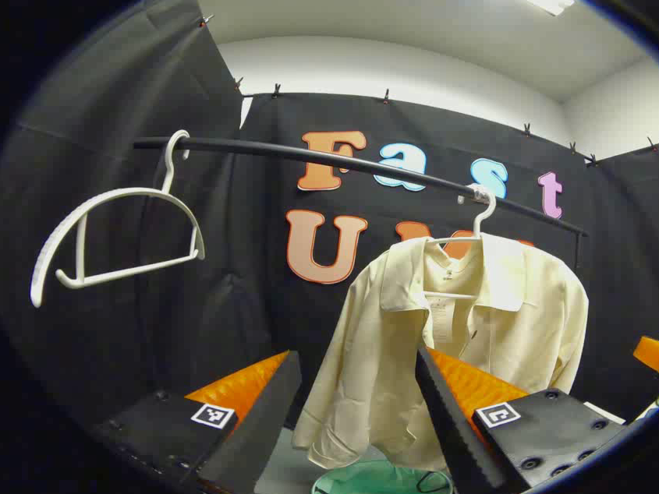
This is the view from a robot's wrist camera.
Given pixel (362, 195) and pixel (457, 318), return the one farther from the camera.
pixel (362, 195)
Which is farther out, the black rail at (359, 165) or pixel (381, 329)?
pixel (381, 329)
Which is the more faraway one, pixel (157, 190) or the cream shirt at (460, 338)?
the cream shirt at (460, 338)
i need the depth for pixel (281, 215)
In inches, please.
39.2 in
